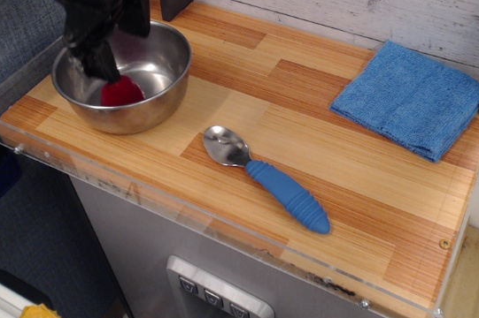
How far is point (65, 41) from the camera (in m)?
0.37
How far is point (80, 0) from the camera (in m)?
0.39
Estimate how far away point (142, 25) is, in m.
0.46
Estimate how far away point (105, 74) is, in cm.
41.5
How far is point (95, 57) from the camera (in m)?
0.40
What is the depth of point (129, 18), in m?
0.46
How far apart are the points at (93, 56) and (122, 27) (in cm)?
7.9
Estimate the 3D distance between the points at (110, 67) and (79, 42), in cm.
4.1
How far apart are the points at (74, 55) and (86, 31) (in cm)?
2.1
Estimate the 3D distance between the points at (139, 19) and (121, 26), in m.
0.02
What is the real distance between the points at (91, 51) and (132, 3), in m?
0.07
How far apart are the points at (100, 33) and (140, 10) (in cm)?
5.0
